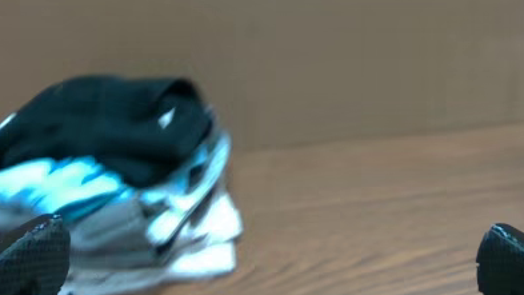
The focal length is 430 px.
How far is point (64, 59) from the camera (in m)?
0.58
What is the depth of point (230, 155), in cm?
63.5
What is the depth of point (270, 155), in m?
0.62
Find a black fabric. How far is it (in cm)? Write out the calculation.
Pixel: (91, 118)
Edge pixels: (4, 126), (205, 134)
Size in pixels = sqrt((205 - 4)^2 + (134 - 126)^2) = 201 px
Physical size: about 19.5 cm
Depth = focal length * physical size / size in pixels = 430 * 19.5 / 201 = 41.7 cm
